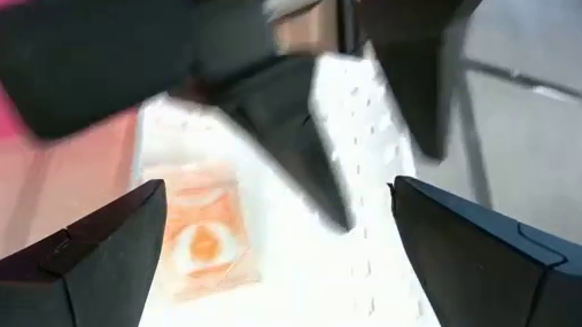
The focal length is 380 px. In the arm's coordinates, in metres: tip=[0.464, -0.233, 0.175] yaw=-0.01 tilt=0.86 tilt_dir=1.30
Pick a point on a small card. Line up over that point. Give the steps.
Small card: pixel (200, 239)
Where the gripper would land: (196, 269)
Error right in the image: about 0.001 m
Error up in the image: about 0.021 m
Image right, in the arm's axes = (cos(yaw), sin(yaw)) = (cos(-0.01), sin(-0.01)) = (1.000, -0.010)
Image up, in the arm's axes = (-sin(yaw), cos(yaw)) = (0.010, 1.000)
Move = error right * image right + error up * image up = 0.001 * (1.000, -0.010) + 0.021 * (0.010, 1.000) = (0.001, 0.021) m
New position = tip + move = (0.464, -0.233) + (0.001, 0.021) = (0.465, -0.212) m
Length of the move = sqrt(0.001^2 + 0.021^2) = 0.021 m
Already lined up (within 0.02 m)? 0.021 >= 0.02, so no
